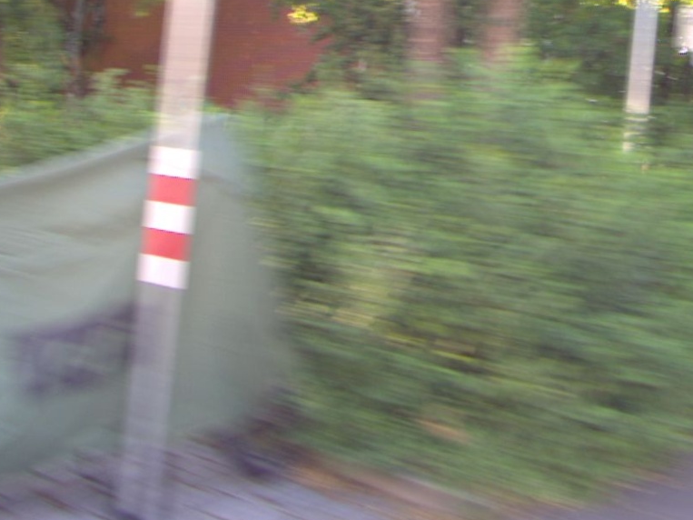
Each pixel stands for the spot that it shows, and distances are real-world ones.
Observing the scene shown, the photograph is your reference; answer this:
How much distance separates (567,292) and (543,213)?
1.03 meters

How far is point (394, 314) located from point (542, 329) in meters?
0.73

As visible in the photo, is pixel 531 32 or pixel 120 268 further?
pixel 531 32

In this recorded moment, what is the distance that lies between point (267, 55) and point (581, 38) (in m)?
13.6

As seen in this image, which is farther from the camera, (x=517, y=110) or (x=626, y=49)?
(x=626, y=49)

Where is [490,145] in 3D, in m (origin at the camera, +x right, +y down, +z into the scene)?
(0.82, -0.62, 4.97)

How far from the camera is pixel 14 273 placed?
3443 mm

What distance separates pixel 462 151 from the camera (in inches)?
201

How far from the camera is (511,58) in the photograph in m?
6.29

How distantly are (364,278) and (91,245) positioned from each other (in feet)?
4.23

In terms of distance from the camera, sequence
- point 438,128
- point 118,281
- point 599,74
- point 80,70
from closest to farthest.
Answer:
point 118,281 < point 438,128 < point 599,74 < point 80,70

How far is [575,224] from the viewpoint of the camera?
4572 millimetres

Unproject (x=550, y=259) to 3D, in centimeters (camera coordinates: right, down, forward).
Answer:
(96, 0, 412)

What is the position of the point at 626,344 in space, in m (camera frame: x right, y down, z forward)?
(1.33, 0.39, 4.16)

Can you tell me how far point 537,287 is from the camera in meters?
4.20

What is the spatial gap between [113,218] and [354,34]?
64.5 feet

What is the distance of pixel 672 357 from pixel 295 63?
26536mm

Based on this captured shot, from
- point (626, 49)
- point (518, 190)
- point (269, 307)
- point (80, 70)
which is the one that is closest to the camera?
point (269, 307)

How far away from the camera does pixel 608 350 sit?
4212 mm

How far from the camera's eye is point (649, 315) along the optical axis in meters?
4.64

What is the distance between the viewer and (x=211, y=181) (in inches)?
141

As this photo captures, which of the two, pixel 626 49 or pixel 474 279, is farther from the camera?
pixel 626 49

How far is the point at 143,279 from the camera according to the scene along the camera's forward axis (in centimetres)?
351
